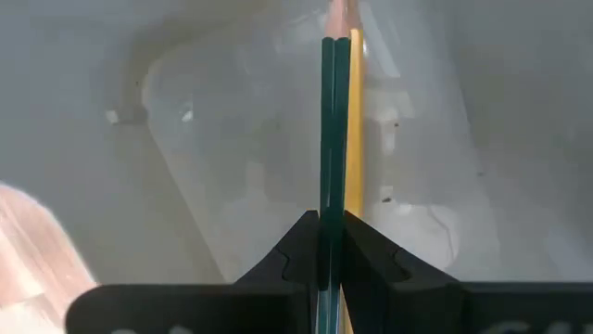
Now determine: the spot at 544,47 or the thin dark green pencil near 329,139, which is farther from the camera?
the spot at 544,47
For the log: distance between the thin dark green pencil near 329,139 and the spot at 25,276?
17.3 centimetres
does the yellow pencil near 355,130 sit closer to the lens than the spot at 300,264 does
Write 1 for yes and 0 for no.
0
